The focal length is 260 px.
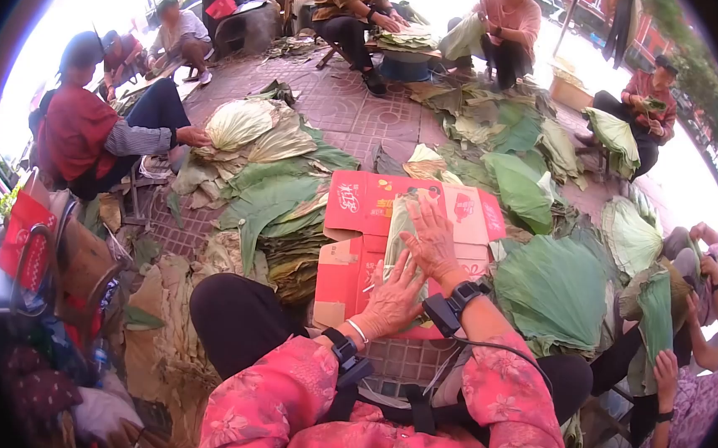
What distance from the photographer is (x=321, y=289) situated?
20.34 inches

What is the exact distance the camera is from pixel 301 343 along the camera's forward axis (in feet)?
1.098

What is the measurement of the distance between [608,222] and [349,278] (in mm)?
1296

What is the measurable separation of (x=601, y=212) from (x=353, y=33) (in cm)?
153.5

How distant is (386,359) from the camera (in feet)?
2.111

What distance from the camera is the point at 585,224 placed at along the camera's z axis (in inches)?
31.28

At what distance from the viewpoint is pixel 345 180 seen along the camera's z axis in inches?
24.77

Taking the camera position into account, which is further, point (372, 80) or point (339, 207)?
point (372, 80)

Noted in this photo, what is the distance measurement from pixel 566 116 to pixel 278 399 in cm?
220.4

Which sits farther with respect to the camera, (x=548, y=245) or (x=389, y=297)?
(x=548, y=245)

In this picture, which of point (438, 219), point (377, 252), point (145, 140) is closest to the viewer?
point (438, 219)

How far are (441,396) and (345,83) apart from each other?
4.955 feet

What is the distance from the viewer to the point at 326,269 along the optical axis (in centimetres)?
52.8

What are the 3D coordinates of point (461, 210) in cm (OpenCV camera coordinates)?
(25.7, -3.5, 61.0)

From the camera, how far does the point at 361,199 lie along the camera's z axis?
23.58 inches

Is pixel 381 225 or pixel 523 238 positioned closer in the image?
pixel 381 225

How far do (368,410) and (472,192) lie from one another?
0.576 m

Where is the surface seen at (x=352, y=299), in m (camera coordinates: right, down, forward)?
(-0.014, 0.152, 0.504)

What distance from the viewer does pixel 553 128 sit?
1.014m

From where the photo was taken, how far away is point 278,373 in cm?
28.0

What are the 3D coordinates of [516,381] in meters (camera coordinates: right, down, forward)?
(0.196, 0.195, 0.230)

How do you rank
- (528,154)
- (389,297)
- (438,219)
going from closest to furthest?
(389,297) < (438,219) < (528,154)

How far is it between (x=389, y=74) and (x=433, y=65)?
28.8 centimetres
